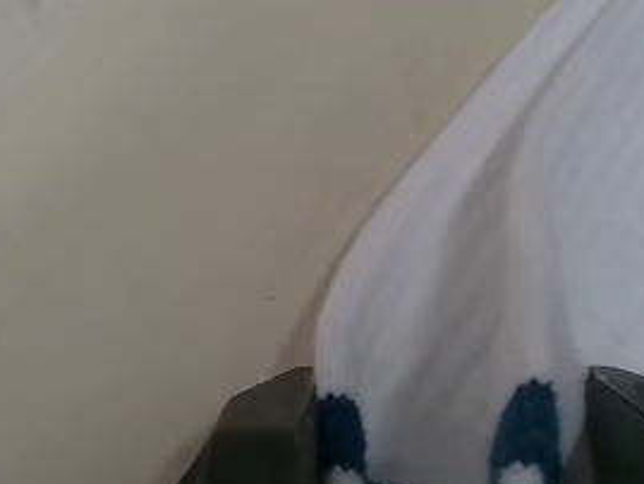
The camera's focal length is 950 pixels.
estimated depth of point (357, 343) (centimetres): 9.4
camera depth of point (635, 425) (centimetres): 7.7
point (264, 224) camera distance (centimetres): 10.9
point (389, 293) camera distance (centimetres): 9.7
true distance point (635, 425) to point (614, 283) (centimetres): 2.9
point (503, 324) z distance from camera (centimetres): 9.6
